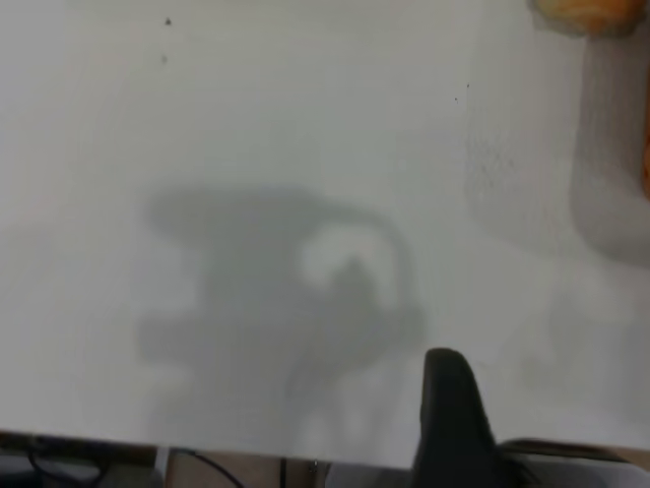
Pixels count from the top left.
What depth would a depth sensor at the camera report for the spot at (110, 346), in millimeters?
347

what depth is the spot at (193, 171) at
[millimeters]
348

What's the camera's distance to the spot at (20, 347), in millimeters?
343

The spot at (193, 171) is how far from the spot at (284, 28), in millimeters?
95

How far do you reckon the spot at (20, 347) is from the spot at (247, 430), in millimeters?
132

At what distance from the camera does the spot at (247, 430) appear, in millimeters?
355

